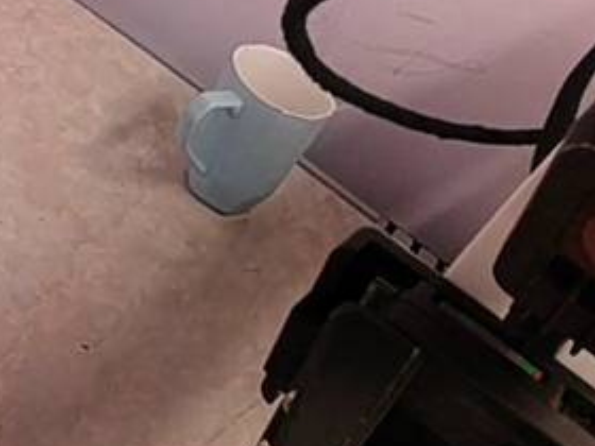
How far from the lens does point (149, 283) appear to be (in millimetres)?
486

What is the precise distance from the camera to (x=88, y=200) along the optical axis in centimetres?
51.1

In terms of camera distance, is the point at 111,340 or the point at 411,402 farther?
the point at 111,340

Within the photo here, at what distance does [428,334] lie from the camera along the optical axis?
0.532 feet

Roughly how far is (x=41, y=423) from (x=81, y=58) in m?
0.36

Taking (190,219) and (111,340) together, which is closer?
(111,340)

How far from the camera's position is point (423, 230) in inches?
29.37

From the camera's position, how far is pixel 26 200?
0.48 metres

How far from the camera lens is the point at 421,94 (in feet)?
2.26

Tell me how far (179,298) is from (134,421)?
0.347 feet

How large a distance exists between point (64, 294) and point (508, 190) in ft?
1.43

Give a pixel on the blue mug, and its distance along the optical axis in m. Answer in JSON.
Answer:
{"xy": [249, 126], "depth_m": 0.505}

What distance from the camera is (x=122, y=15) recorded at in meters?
0.77

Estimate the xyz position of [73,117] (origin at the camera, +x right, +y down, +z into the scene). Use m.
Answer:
(-0.174, -0.082, 0.564)

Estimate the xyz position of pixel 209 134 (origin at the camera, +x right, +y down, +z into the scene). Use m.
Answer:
(-0.061, -0.062, 0.520)

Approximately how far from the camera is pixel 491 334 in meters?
0.17

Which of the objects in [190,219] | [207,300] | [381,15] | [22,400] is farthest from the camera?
[381,15]

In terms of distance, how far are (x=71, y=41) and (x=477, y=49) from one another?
361mm
